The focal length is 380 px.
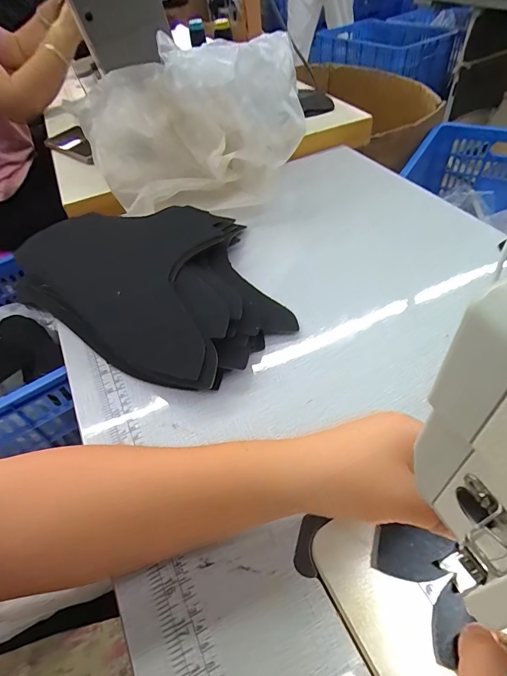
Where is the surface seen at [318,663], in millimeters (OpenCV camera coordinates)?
(39, 194, 228)

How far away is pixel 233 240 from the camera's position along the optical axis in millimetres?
493

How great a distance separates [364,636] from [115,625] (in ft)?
0.950

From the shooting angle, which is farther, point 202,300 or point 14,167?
point 14,167

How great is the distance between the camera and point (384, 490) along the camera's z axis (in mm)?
213

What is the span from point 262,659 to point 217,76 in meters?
0.610

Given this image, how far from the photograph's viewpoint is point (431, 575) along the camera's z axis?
0.247 m

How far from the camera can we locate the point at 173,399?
1.169ft

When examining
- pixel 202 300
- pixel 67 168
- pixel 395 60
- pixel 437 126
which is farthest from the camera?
pixel 395 60

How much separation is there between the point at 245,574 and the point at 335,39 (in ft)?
8.639

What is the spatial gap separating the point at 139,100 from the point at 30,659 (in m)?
0.690

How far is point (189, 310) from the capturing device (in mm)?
383

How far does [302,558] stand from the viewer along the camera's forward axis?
26.2cm

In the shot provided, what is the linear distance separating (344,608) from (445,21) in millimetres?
2570

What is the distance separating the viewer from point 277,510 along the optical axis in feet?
0.765

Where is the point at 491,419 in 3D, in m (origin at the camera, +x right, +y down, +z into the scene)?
(0.070, 0.024, 0.112)

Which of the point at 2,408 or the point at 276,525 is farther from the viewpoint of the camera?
the point at 2,408

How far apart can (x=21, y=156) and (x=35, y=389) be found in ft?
2.314

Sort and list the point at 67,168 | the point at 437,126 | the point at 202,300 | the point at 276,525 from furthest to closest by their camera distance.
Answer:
the point at 437,126 → the point at 67,168 → the point at 202,300 → the point at 276,525

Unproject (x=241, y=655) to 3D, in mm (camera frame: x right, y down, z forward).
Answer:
(-7, 194, 234)

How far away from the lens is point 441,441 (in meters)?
0.154

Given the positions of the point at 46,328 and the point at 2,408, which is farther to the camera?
the point at 46,328

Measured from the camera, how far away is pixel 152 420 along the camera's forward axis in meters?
0.346
